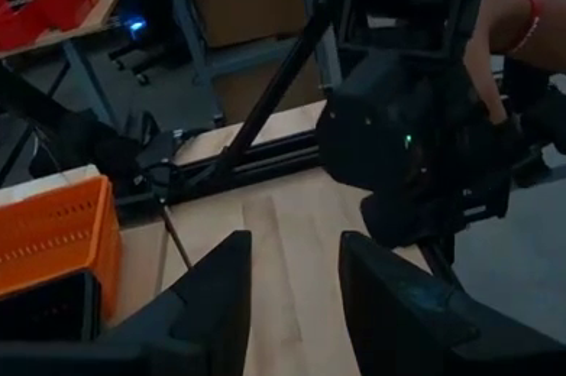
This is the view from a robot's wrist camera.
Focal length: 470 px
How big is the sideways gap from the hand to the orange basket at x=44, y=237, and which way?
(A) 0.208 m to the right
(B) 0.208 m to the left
B
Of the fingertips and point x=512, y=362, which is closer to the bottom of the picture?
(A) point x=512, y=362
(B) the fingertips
A
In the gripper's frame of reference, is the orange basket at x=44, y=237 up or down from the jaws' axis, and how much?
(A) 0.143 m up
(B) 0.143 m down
B
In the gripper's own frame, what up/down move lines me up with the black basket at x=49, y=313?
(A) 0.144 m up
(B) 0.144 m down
B
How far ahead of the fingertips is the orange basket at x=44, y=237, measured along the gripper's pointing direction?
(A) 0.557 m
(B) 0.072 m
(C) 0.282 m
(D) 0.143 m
C
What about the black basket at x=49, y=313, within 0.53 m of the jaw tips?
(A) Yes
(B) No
A
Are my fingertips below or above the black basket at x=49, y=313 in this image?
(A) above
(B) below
A
